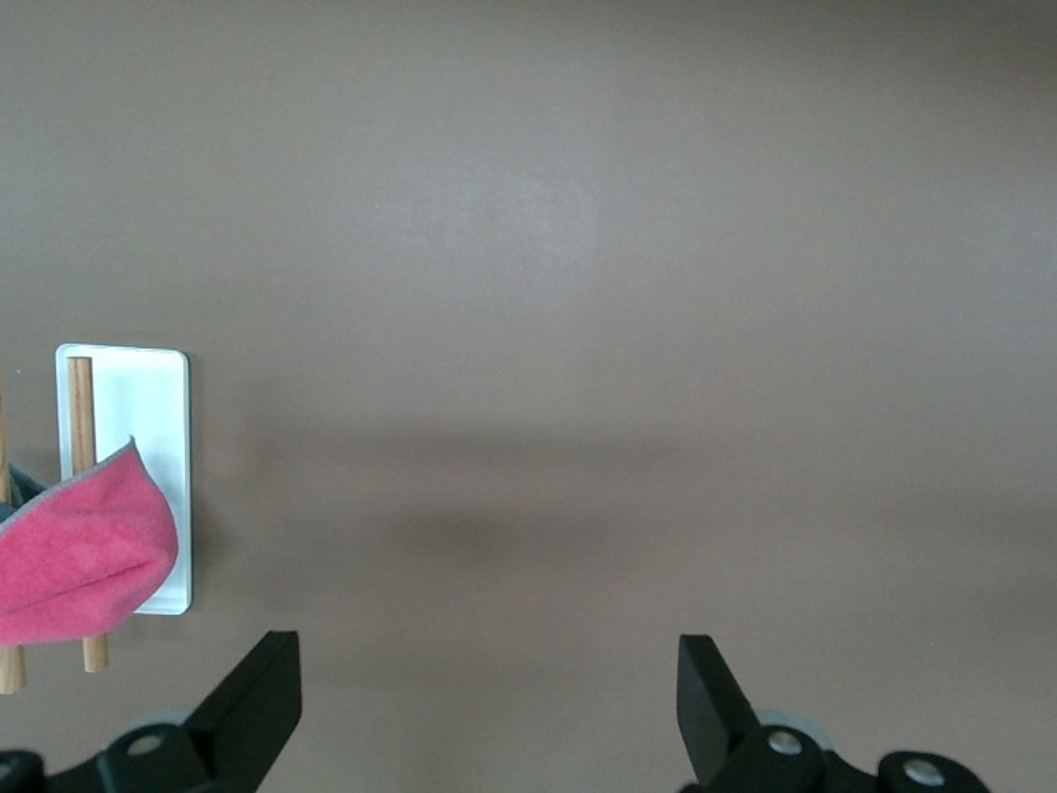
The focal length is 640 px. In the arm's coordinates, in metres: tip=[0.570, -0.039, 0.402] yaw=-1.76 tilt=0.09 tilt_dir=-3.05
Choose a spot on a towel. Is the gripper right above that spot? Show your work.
Towel: at (90, 549)
Spot straight below the gripper: (509, 393)
Offset right in the picture ~ -0.294 m
Offset up in the picture ~ -0.082 m
Picture right, in the arm's axes = (cos(yaw), sin(yaw)) = (cos(-1.76), sin(-1.76)) = (-0.188, -0.982)
Picture up, in the arm's axes = (-sin(yaw), cos(yaw)) = (0.982, -0.188)
Move = offset right * picture right + offset up * picture up = -0.294 * (-0.188, -0.982) + (-0.082) * (0.982, -0.188) = (-0.025, 0.304) m
New position = tip + move = (0.570, -0.039) + (-0.025, 0.304) = (0.545, 0.265) m
Distance to move = sqrt((-0.025)**2 + 0.304**2) = 0.305 m
Lined up (within 0.02 m)? 0.305 >= 0.02, so no
